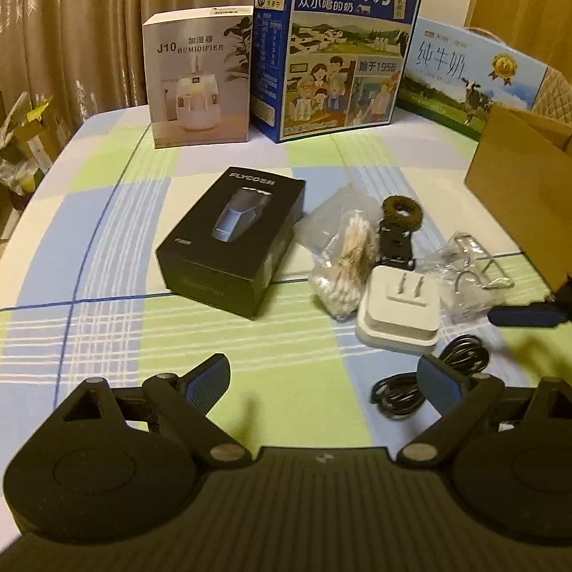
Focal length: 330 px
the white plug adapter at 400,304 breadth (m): 0.060
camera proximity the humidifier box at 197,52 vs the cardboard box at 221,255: cardboard box
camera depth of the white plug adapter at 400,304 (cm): 23.2
